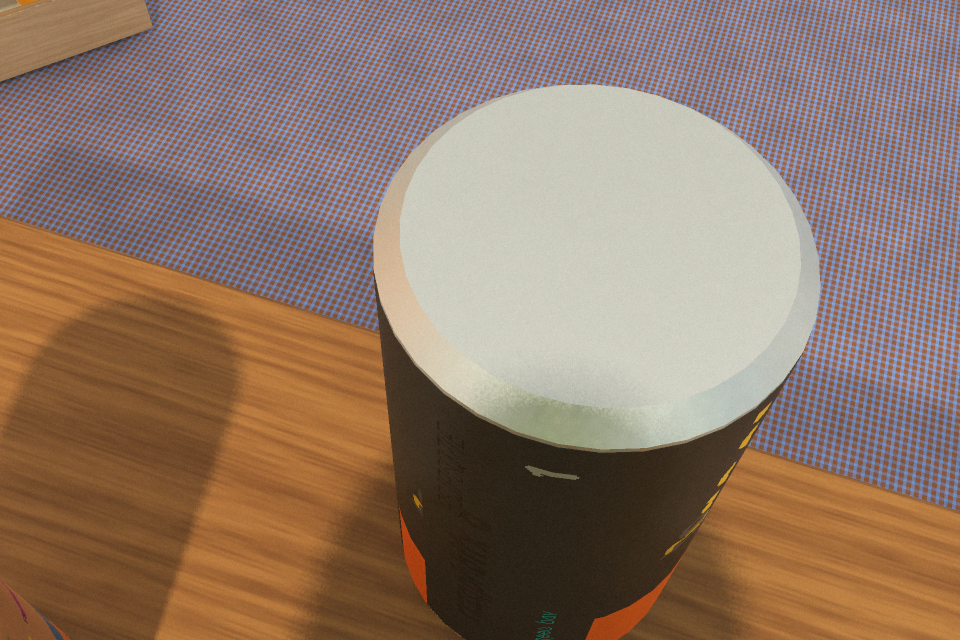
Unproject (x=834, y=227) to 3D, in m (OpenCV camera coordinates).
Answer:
(0.487, -0.127, 1.392)

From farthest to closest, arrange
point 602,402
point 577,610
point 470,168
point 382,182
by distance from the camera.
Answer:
point 382,182 > point 577,610 > point 470,168 > point 602,402

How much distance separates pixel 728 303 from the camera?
0.140 metres

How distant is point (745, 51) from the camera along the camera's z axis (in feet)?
5.154

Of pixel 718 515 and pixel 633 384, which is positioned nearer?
pixel 633 384

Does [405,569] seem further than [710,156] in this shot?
Yes

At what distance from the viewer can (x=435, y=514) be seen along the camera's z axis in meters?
0.179

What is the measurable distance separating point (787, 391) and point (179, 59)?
3.279 feet

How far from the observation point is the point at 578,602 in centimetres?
19.1

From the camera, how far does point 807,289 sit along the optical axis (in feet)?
0.473

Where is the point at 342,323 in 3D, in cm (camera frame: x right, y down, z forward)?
(-3.8, 0.1, 28.0)

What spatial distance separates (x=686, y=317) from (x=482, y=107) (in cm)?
4.8

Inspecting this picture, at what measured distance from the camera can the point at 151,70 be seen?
4.962ft

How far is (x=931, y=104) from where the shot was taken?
1.522m

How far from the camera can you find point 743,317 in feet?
0.457

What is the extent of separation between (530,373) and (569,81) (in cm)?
144.5

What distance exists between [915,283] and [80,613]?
1.303 metres
